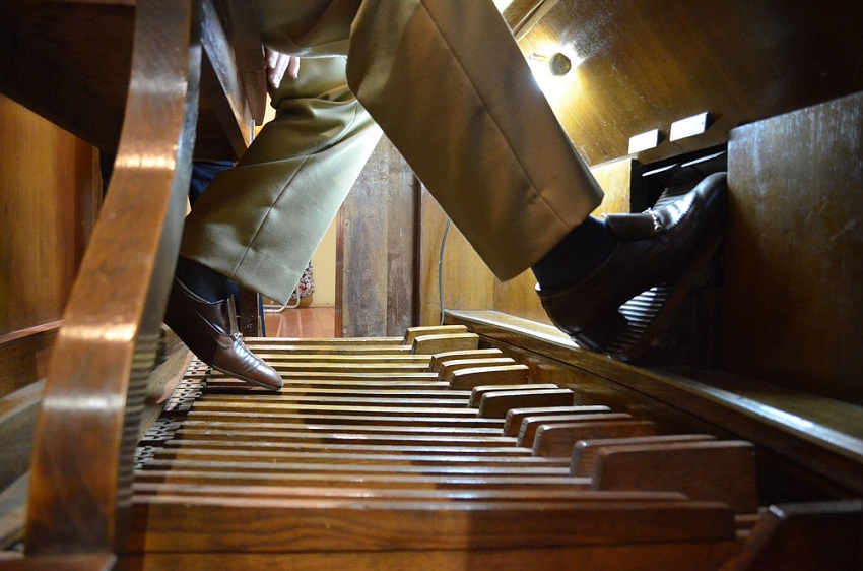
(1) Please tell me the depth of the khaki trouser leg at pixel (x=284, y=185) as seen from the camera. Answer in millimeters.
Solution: 1116 millimeters
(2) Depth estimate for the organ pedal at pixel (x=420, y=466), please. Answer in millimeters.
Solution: 837 millimeters
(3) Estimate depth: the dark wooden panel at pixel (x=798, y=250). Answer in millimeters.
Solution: 915 millimeters
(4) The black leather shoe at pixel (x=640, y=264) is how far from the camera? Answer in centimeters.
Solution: 94.0 centimeters
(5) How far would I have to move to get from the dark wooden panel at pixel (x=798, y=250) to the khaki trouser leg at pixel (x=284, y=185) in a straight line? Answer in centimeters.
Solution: 70.3 centimeters
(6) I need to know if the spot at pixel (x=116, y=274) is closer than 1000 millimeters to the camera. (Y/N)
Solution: Y
